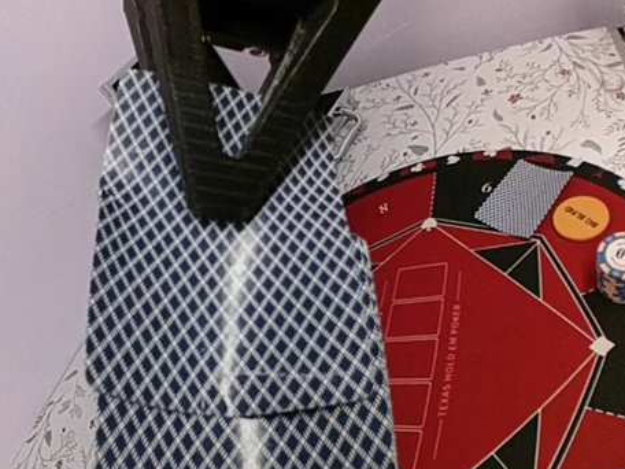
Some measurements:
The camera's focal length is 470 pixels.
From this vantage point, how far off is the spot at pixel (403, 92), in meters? Roughly 0.65 meters from the viewpoint.
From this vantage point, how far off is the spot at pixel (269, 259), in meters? Roughly 0.10 meters from the viewpoint.
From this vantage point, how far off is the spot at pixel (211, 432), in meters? Roughly 0.07 meters from the viewpoint.
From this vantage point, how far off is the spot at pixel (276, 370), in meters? Roughly 0.08 meters from the viewpoint.
